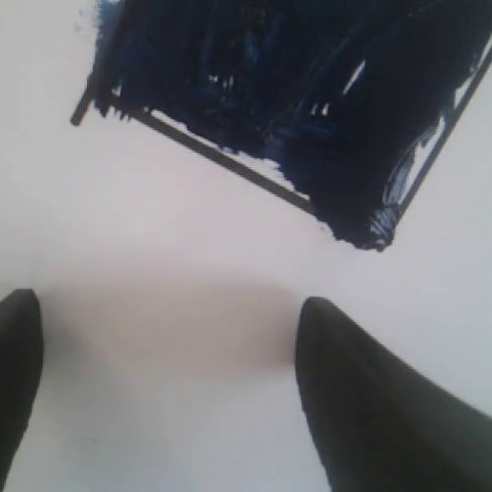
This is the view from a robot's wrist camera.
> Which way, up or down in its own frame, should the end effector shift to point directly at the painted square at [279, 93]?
up
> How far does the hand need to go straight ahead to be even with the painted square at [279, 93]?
around 24 mm
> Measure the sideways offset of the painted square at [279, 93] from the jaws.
right 26 mm
